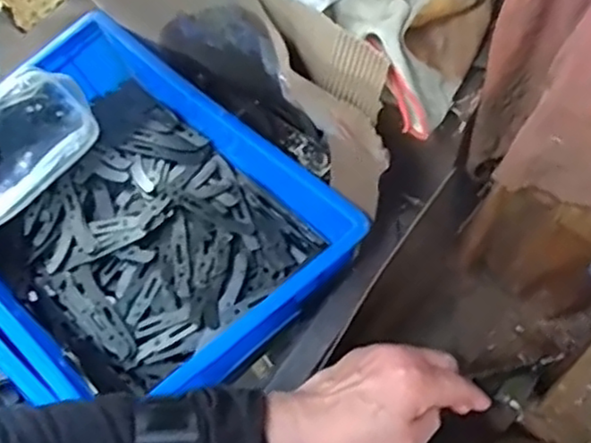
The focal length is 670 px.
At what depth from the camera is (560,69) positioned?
16.71 inches

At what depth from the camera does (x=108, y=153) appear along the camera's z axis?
0.774 metres

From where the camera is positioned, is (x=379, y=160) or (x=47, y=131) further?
(x=47, y=131)

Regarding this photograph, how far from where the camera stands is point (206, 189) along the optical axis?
736 mm

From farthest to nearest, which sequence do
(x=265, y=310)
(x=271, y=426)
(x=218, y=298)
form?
(x=218, y=298)
(x=265, y=310)
(x=271, y=426)

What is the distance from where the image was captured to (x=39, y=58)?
0.731 meters

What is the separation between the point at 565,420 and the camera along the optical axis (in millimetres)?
572

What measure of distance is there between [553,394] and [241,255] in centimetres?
32.4

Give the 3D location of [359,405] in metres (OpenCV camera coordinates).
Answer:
(0.039, 0.112, 0.414)

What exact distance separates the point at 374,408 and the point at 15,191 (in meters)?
0.514

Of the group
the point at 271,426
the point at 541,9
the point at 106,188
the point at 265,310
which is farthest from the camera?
the point at 106,188

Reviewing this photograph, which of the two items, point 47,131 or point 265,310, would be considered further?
point 47,131

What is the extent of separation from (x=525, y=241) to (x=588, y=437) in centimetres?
17.1

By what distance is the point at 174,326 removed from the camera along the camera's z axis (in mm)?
682

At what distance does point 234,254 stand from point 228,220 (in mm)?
42

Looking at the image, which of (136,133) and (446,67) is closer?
(446,67)

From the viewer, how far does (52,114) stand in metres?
0.736

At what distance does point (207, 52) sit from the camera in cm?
67.5

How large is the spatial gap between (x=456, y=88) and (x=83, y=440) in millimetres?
354

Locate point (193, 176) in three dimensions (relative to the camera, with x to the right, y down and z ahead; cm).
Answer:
(-11.3, -5.1, 74.3)

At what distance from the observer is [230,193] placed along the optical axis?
730 mm

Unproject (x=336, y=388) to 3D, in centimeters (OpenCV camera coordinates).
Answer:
(2.6, 10.6, 43.0)

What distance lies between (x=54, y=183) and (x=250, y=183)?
0.741 feet
